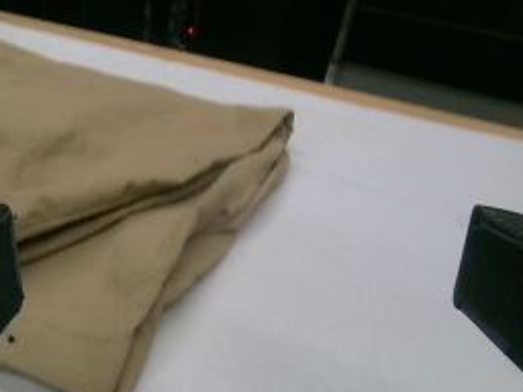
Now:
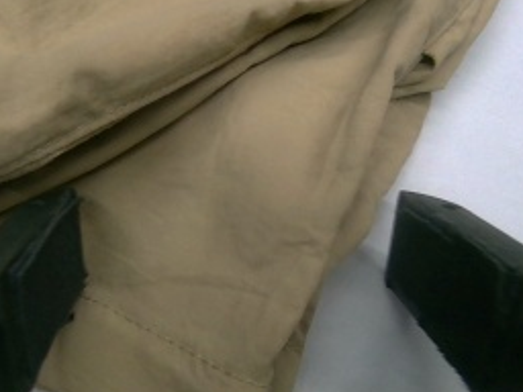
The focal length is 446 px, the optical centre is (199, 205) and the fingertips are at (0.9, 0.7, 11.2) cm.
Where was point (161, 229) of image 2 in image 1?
[76, 287]
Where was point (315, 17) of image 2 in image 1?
[168, 191]
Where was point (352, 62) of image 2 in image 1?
[184, 211]
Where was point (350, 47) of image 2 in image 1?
[185, 206]
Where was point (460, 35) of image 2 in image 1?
[244, 201]
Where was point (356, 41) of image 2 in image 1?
[191, 206]
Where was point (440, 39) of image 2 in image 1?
[232, 202]
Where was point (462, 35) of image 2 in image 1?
[245, 201]
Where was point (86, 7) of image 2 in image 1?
[42, 183]
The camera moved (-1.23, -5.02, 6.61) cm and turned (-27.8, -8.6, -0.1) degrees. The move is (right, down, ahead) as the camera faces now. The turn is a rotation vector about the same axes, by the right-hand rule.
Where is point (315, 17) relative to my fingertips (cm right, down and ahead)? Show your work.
In image 1: (168, 191)
Lens distortion: small
Corrected for the turn = (168, 191) rotated by (27.8, 8.6, 0.1) degrees = (237, -49)
Disparity in x = 237 - 315 = -78 px
Pixels from centre = 237 - 199 = 38 px
Depth = (focal length * move right - pixels from centre * move ahead) / disparity = (446 * (-1.23) - 38 * 6.61) / (-78) = (-548.58 - 251.18) / (-78) = -799.76 / (-78) = 10.3 cm
Right of the camera = (x - centre x) * depth / focal length = (315 - 199) * 10.3 / 446 = 2.7 cm
Down from the camera = (y - centre y) * depth / focal length = (17 - 205) * 10.3 / 446 = -4.3 cm
From the fingertips = (right, down, depth) - fingertips = (2.7, -4.3, 10.3) - (0.9, 0.7, 11.2) = (1.8, -5.0, -0.9) cm
Between the fingers? no
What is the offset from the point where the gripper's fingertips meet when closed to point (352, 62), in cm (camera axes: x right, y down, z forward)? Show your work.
In image 1: (184, 211)
Lens distortion: small
Corrected for the turn = (184, 211) rotated by (27.8, 8.6, 0.1) degrees = (255, -24)
Disparity in x = 255 - 352 = -97 px
Pixels from centre = 255 - 199 = 56 px
Depth = (focal length * move right - pixels from centre * move ahead) / disparity = (446 * (-1.23) - 56 * 6.61) / (-97) = (-548.58 - 370.16) / (-97) = -918.74 / (-97) = 9.5 cm
Right of the camera = (x - centre x) * depth / focal length = (352 - 199) * 9.5 / 446 = 3.3 cm
Down from the camera = (y - centre y) * depth / focal length = (62 - 205) * 9.5 / 446 = -3.0 cm
From the fingertips = (right, down, depth) - fingertips = (3.3, -3.0, 9.5) - (0.9, 0.7, 11.2) = (2.4, -3.7, -1.7) cm
Between the fingers? no
